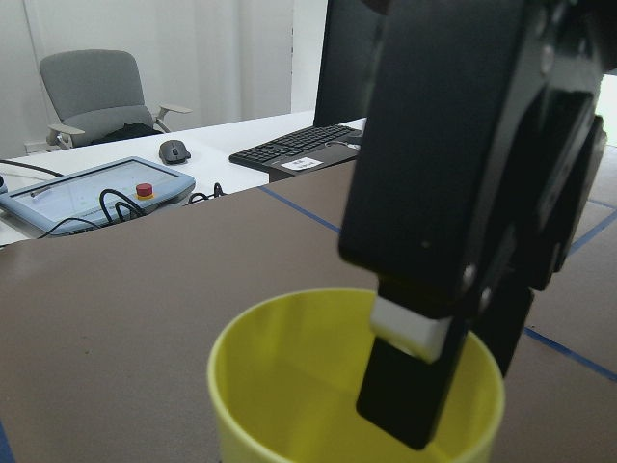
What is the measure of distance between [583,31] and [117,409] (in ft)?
1.15

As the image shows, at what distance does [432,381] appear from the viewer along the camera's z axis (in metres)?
0.11

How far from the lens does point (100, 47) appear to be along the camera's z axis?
2183 millimetres

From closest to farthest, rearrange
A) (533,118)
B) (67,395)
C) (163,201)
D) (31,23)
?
1. (533,118)
2. (67,395)
3. (163,201)
4. (31,23)

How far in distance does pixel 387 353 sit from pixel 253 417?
5.4 cm

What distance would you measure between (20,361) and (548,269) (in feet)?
1.27

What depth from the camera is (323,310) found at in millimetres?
154

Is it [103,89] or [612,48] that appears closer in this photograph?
[612,48]

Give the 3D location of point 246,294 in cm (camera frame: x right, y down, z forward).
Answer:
(-6.3, 6.2, 45.5)

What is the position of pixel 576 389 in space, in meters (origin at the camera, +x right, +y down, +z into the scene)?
(0.218, 0.127, 0.364)

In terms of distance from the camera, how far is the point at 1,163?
0.99 metres

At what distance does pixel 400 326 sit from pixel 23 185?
1.01 m

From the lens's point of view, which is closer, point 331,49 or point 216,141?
point 331,49

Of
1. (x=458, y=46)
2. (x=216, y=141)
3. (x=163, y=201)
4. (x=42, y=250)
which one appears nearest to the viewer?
(x=458, y=46)

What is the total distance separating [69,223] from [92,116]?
4.656ft

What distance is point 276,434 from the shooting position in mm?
147

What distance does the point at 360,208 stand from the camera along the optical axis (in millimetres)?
95

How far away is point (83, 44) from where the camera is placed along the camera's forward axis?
212.9 centimetres

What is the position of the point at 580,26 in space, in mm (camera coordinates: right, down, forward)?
(66, -50, 107)

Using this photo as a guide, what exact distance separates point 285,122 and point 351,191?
1387 mm

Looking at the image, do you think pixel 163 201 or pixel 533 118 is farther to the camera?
pixel 163 201

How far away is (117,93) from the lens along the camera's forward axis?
2021mm

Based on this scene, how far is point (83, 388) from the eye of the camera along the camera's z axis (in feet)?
1.12
